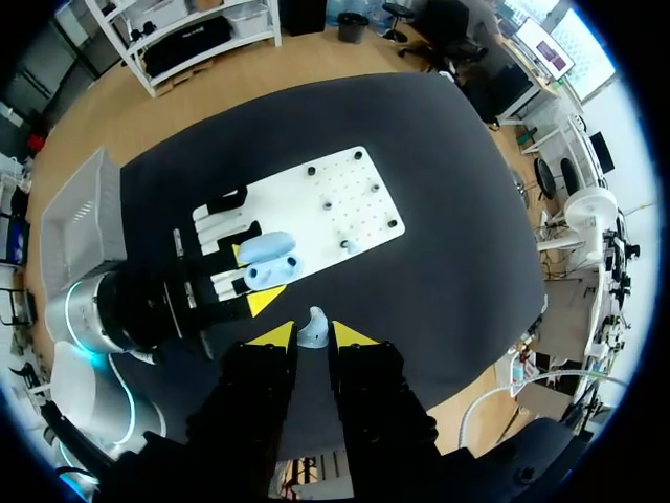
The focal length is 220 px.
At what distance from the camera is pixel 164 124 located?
1115 mm

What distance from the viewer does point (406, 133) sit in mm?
354

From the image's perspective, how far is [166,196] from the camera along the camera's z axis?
312 mm

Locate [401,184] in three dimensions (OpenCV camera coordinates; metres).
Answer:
(0.131, -0.098, 0.338)

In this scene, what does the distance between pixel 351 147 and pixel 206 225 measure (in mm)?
262

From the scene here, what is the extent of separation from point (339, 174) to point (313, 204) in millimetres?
64

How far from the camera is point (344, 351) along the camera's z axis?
8.5 cm

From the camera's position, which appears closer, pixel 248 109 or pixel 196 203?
pixel 196 203

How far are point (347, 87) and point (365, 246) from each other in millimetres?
323

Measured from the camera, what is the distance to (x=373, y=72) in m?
1.240

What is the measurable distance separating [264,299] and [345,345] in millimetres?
117

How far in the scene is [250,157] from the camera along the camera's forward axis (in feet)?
1.079

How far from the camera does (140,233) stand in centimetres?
30.0

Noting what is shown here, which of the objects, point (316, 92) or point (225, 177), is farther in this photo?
point (316, 92)

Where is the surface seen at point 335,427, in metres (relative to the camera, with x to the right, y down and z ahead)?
(0.024, 0.306, 0.279)

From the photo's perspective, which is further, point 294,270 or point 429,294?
point 429,294

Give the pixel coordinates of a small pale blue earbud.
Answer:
(312,330)

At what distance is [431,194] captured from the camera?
13.38 inches
